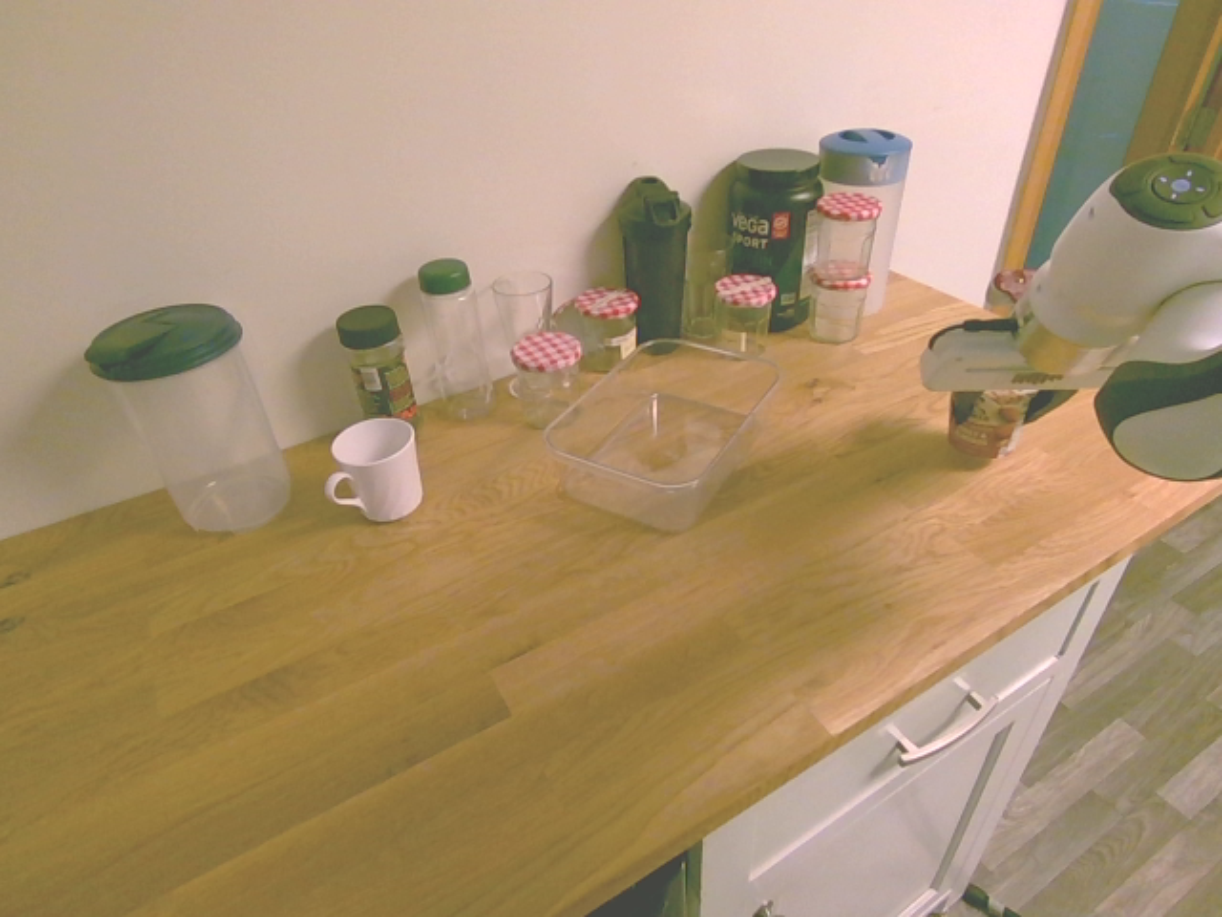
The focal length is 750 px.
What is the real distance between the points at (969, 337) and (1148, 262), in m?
0.167
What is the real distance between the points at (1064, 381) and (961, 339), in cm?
11.9
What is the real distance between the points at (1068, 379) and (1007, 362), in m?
0.073
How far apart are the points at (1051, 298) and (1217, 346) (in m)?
0.122
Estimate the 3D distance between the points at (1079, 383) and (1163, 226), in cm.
23.9
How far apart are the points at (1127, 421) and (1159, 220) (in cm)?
12.9
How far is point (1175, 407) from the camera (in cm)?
47.2
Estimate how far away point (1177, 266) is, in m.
0.493
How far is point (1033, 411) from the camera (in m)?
0.788
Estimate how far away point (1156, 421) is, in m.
0.485
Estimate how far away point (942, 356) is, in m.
0.670
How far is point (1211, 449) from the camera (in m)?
0.474
